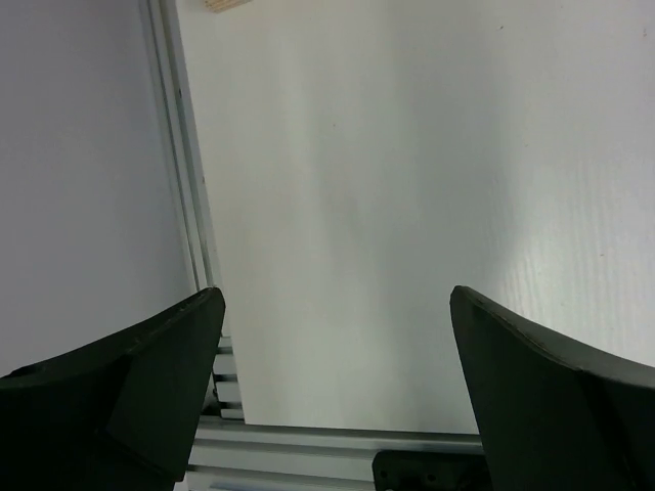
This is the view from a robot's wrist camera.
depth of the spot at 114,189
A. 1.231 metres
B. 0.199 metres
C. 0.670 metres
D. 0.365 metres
D.

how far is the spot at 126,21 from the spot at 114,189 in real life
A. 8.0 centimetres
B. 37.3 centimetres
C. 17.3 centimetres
C.

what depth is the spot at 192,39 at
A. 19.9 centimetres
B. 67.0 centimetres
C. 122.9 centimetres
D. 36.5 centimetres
D.

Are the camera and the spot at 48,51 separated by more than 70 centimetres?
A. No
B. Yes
A.

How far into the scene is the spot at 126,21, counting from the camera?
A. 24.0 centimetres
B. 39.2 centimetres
B.

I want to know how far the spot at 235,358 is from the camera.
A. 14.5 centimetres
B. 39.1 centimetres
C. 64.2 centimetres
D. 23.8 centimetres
B.

